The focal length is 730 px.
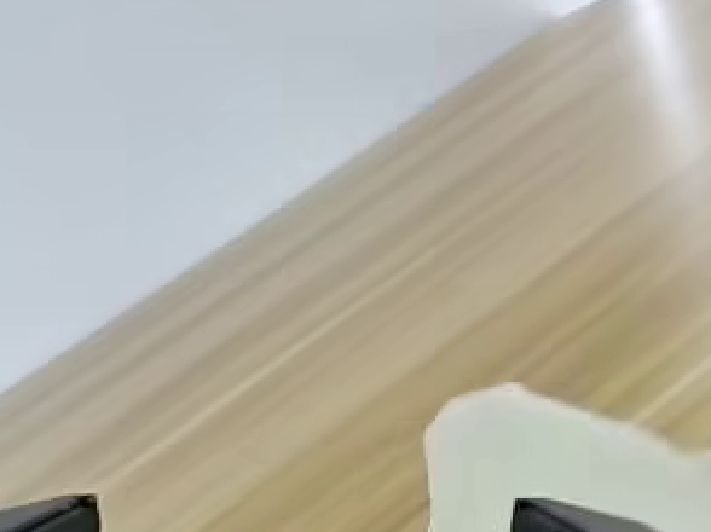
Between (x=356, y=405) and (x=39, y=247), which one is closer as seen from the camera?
(x=356, y=405)

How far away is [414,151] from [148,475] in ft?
1.343

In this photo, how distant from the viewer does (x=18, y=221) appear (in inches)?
24.17

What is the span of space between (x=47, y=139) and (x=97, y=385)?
21.8 centimetres

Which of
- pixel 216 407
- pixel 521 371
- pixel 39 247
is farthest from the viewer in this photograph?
pixel 39 247

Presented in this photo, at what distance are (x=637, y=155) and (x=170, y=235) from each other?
1.305ft

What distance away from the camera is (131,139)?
0.654m

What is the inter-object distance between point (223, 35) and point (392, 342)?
409mm

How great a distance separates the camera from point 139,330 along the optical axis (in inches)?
23.55

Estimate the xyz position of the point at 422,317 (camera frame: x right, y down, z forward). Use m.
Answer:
(0.034, 0.027, 0.387)

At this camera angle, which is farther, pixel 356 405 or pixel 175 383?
pixel 175 383

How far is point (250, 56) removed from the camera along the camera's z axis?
69.8 centimetres

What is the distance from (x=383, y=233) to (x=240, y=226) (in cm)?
21.1

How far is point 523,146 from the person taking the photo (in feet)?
1.842

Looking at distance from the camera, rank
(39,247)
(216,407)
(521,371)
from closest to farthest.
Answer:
(521,371) < (216,407) < (39,247)

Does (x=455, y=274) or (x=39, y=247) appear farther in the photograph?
(x=39, y=247)

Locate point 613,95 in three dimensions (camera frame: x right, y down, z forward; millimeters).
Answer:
(178, -114, 570)

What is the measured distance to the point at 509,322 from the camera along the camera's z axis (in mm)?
343

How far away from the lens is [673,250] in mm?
336

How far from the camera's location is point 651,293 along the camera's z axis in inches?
12.30

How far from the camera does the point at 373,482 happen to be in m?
0.274

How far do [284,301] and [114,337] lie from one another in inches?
7.62

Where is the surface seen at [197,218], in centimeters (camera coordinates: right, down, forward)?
(-14.5, -4.2, 68.5)
